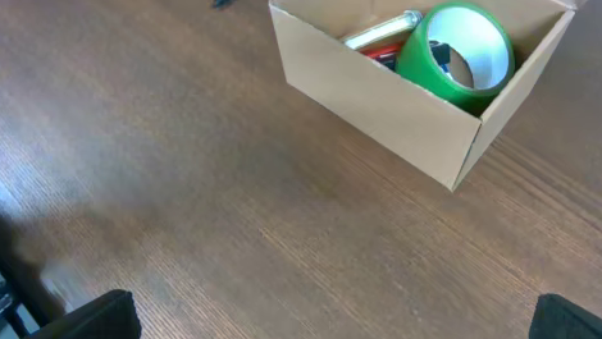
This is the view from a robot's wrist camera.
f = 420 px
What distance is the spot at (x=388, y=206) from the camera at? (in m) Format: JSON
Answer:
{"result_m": 0.34}
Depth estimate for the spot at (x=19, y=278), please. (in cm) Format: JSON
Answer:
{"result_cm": 35}
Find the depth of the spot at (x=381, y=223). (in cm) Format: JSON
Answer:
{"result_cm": 33}
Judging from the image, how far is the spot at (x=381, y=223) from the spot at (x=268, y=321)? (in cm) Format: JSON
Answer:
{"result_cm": 11}
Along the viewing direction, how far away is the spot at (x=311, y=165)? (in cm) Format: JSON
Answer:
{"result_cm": 37}
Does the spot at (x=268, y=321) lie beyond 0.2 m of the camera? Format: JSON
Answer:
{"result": true}
